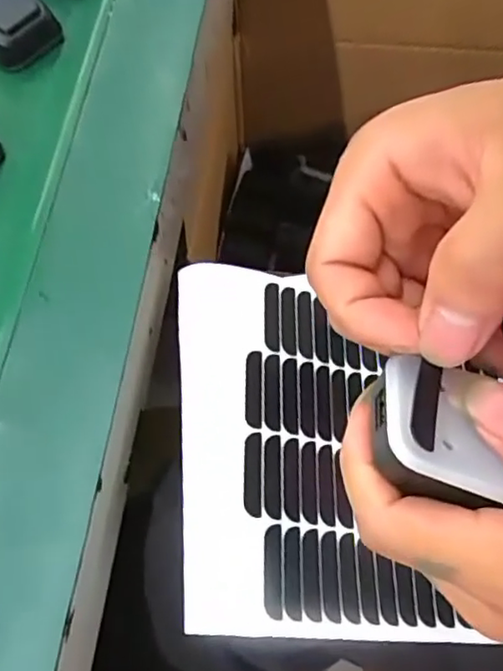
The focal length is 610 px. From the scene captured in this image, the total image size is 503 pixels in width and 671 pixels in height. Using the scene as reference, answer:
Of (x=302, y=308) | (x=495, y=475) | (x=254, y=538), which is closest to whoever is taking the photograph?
(x=495, y=475)

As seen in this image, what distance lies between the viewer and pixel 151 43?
333 millimetres

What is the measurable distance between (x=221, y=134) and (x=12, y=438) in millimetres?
751

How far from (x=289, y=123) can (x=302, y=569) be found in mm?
794

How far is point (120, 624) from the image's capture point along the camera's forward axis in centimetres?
54.0

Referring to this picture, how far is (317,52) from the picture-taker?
2.771 feet

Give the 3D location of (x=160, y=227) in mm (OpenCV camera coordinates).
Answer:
(-45, -51, 305)

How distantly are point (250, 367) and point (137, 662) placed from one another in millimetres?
401

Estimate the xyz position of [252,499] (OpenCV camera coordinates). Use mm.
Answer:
(0, 70, 252)

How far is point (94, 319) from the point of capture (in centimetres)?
28.1

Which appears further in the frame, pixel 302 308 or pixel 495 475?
pixel 302 308

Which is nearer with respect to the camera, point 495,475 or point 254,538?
point 495,475

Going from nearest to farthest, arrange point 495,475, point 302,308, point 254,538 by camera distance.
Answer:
point 495,475 → point 254,538 → point 302,308

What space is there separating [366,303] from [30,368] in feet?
0.508

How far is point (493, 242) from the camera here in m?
0.158

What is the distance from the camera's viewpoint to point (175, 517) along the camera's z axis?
0.314 m

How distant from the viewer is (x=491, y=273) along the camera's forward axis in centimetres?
15.9

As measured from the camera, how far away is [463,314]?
165 mm

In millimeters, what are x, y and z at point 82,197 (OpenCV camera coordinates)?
(-81, -64, 298)

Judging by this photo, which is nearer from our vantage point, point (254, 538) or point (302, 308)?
point (254, 538)

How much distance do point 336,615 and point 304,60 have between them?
778 millimetres

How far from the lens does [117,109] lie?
0.314 m

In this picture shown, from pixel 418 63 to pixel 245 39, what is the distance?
229 millimetres
